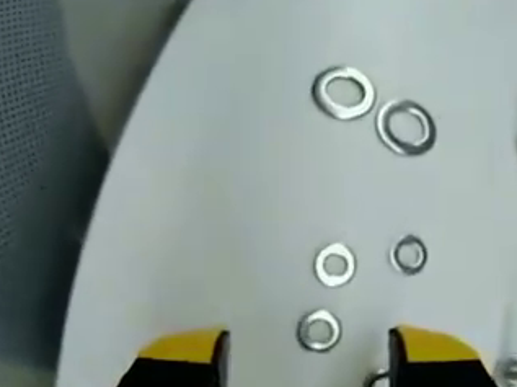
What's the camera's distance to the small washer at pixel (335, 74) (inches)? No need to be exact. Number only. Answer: 8
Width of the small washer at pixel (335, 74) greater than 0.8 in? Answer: yes
